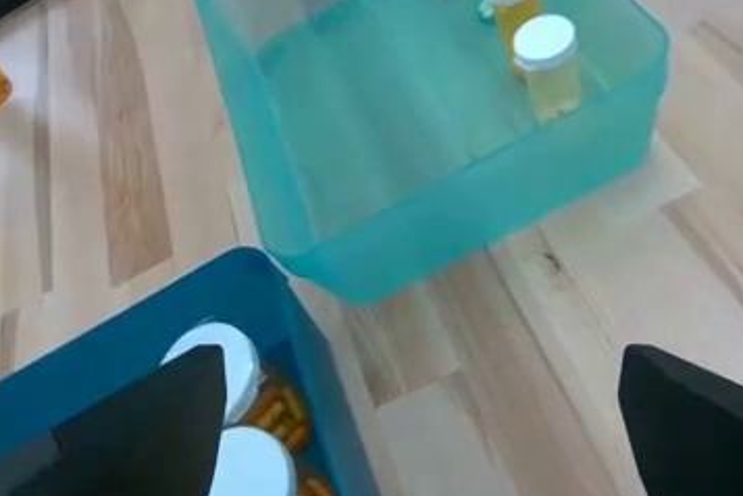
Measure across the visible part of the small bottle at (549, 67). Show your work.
Physical size ~ 2.3 cm
Edge pixels: (523, 70), (577, 64)
Size in pixels = sqrt((577 - 523)**2 + (70 - 64)**2) = 54 px
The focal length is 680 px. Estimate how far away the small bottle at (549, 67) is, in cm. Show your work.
Distance = focal length * physical size / size in pixels = 680 * 2.3 / 54 = 29.0 cm
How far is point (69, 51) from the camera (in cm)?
59.3
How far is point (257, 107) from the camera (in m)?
0.419
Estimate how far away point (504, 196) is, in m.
0.301
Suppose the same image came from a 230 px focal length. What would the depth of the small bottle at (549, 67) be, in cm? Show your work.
Distance = focal length * physical size / size in pixels = 230 * 2.3 / 54 = 9.8 cm
